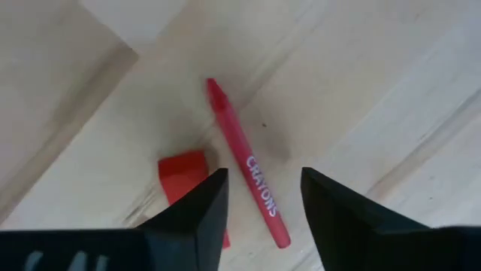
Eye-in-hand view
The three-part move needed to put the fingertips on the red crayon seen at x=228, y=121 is 0.7 in left, 1.0 in up and 0.0 in forward.
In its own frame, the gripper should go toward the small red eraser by 1.4 in left and 0.3 in up.
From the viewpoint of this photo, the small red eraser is 4.0 in away.
